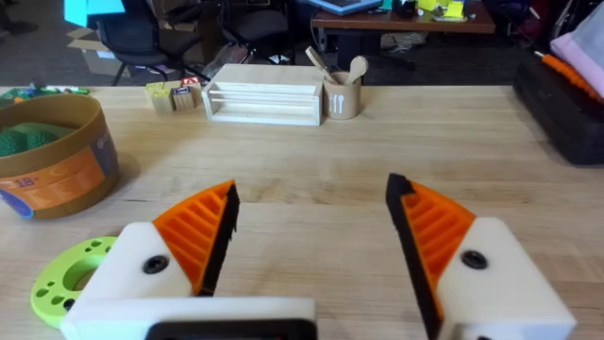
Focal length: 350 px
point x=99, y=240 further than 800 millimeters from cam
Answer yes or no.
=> No.
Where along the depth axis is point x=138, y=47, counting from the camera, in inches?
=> 80.9
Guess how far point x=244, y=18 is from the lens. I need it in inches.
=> 96.9
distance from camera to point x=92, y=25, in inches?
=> 76.4
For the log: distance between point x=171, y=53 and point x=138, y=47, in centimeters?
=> 18.8
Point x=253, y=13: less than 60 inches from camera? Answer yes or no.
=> No.
